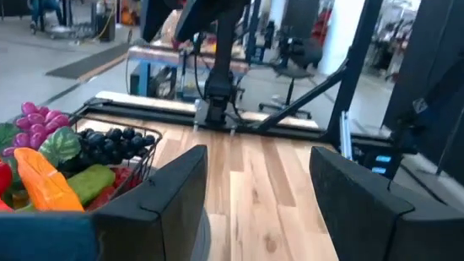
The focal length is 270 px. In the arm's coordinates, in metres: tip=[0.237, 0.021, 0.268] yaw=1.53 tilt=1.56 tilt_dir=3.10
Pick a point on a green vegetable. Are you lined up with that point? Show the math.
Green vegetable: pixel (88, 183)
Going straight down, the gripper lands: below the picture
Offset right in the picture ≈ -0.177 m
Offset up in the picture ≈ 0.191 m
Picture right, in the arm's axes = (cos(yaw), sin(yaw)) = (cos(1.53), sin(1.53)) = (0.041, 0.999)
Picture up, in the arm's axes = (-sin(yaw), cos(yaw)) = (-0.999, 0.041)
Move = offset right · picture right + offset up · picture up = -0.177 · (0.041, 0.999) + 0.191 · (-0.999, 0.041) = (-0.198, -0.169) m
Goal = tip + move = (0.237, 0.021) + (-0.198, -0.169) = (0.039, -0.148) m
Distance to move = √((-0.198)² + (-0.169)²) = 0.260 m
Lined up (within 0.02 m)? 0.260 ≥ 0.02, so no
